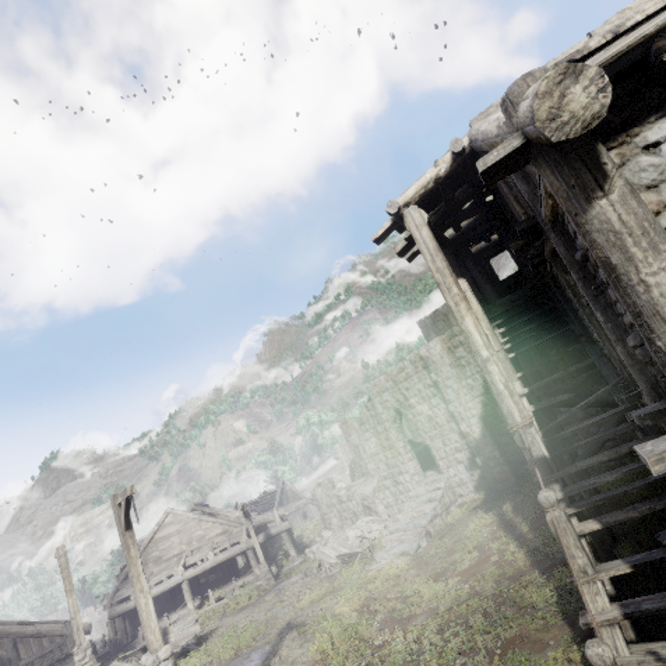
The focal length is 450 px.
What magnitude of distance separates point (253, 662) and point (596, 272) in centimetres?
1733

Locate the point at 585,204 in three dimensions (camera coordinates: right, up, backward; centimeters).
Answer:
(221, 113, -380)

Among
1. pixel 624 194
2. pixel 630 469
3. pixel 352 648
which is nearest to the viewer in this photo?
pixel 624 194

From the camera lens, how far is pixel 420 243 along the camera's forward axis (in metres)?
9.71

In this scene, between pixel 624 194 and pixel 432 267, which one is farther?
pixel 432 267

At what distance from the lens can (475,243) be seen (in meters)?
15.6

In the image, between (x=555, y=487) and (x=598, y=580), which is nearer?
(x=598, y=580)

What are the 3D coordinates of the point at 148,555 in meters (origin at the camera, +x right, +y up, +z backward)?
(-12.43, -14.77, -31.64)

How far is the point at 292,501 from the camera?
59173 mm

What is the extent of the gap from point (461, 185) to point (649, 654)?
968cm

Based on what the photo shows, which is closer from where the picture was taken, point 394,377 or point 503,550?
point 503,550

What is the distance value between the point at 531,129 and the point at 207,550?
1298 inches

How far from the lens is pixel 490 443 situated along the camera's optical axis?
20.7 metres

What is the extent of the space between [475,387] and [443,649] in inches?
469

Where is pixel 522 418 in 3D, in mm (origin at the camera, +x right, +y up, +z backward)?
(3575, -1561, -8573)

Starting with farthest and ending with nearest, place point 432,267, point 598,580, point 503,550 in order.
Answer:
point 503,550, point 432,267, point 598,580

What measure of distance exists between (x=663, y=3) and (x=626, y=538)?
12469 millimetres

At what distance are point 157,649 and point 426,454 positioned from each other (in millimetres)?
21252

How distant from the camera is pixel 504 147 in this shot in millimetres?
4141

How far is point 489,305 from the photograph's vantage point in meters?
13.4

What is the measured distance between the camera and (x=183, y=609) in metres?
30.4

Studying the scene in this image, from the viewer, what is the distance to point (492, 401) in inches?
811

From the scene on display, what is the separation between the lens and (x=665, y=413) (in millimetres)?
4686
